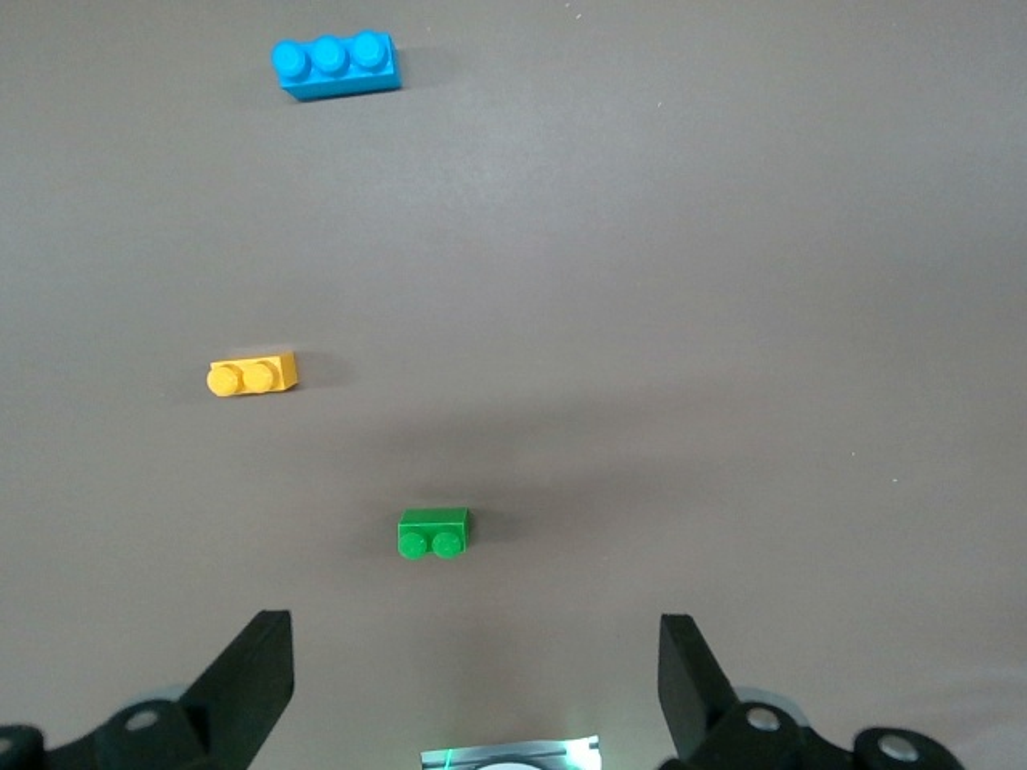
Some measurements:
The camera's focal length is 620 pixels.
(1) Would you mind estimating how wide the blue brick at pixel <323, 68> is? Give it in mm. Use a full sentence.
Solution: In reality, the blue brick at pixel <323, 68> is 46 millimetres wide.
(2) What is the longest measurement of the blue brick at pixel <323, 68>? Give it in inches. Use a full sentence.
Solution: The longest side of the blue brick at pixel <323, 68> is approximately 3.8 inches.
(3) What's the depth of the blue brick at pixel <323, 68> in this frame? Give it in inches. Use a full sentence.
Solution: The blue brick at pixel <323, 68> is at a depth of 19.5 inches.
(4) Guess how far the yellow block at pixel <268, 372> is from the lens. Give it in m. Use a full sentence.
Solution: The yellow block at pixel <268, 372> has a depth from the camera of 0.538 metres.
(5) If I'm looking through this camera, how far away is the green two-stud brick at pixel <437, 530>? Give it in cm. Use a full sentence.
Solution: In this image, the depth of the green two-stud brick at pixel <437, 530> is roughly 57.5 centimetres.
